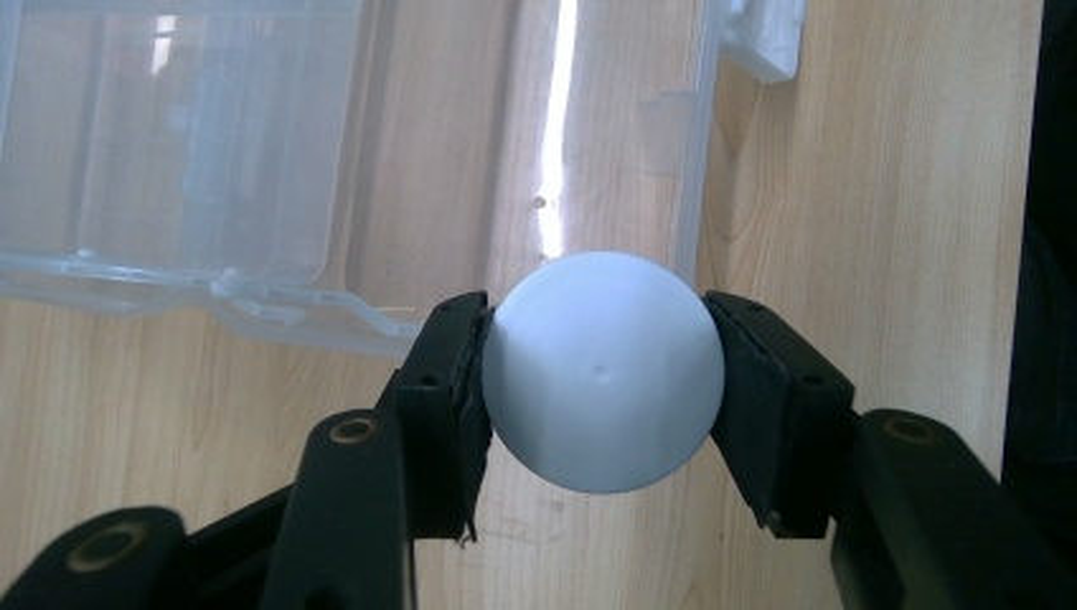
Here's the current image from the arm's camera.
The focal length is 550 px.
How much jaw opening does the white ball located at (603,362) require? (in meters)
About 0.040 m, judging by the image.
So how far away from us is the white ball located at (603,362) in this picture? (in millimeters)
Estimated at 88 mm.
